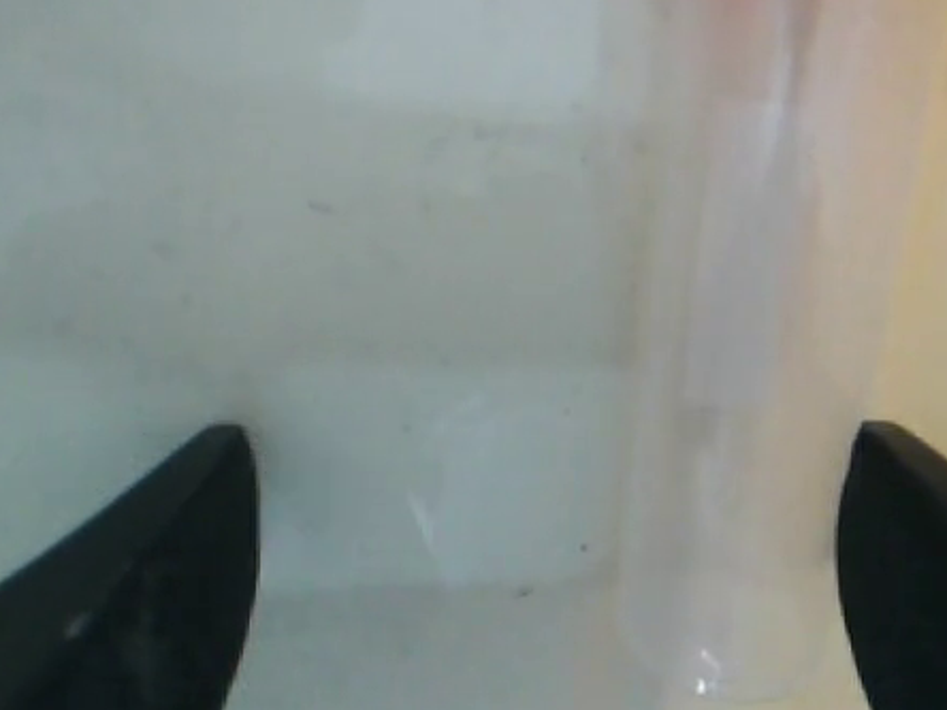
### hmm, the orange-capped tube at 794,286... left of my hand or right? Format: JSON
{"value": "right"}

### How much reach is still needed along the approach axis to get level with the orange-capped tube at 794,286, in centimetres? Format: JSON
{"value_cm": 2.2}

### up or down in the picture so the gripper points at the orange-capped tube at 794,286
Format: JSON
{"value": "up"}

